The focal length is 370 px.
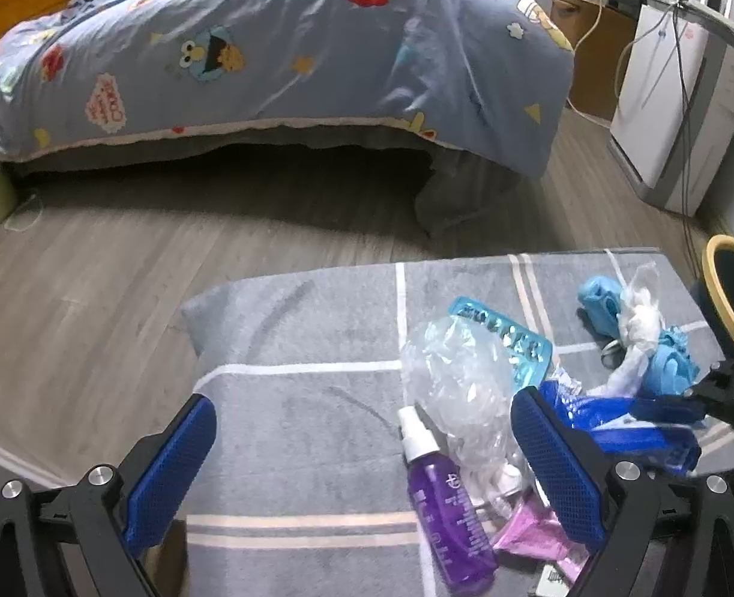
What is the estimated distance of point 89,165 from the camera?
83.2 cm

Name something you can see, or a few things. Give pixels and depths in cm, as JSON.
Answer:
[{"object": "purple bottle", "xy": [445, 513], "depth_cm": 19.0}]

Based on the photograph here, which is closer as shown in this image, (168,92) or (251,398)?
(251,398)

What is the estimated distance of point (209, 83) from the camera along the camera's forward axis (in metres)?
0.58

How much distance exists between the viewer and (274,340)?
0.974 feet

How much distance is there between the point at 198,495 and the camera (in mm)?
215

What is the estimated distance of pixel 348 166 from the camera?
0.87 metres

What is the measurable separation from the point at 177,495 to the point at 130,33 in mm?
891

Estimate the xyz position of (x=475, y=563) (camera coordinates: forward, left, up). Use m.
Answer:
(0.169, -0.063, -0.155)

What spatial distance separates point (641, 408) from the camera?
19.2cm

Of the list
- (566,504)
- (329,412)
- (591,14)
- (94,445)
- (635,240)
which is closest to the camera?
(566,504)

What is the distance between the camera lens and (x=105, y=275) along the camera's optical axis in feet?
2.15

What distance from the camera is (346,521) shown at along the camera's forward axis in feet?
0.69

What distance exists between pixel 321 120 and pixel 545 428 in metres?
0.64

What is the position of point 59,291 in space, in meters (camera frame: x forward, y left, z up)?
(0.630, 0.704, 0.012)

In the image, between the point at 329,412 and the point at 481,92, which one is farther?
the point at 481,92

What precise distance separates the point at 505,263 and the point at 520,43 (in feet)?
1.26

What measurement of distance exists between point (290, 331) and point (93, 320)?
0.55 m
